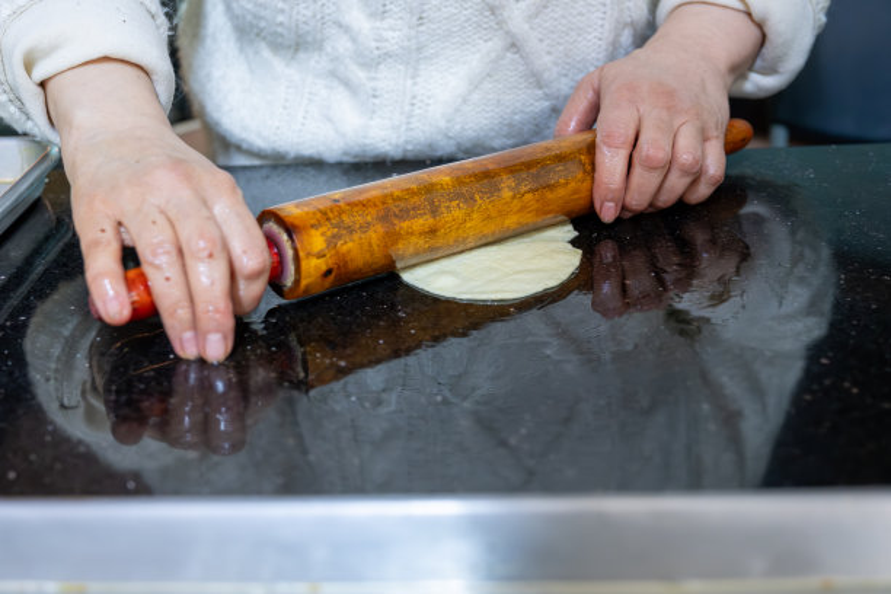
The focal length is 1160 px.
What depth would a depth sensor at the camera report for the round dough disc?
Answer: Approximately 0.657 metres.
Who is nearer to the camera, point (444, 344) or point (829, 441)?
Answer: Point (829, 441).
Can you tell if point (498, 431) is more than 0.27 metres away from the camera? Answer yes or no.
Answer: Yes.
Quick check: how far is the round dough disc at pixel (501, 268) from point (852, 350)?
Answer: Approximately 0.198 metres.
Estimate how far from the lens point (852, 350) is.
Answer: Approximately 0.553 metres.
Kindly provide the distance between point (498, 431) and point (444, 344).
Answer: Approximately 0.086 metres.
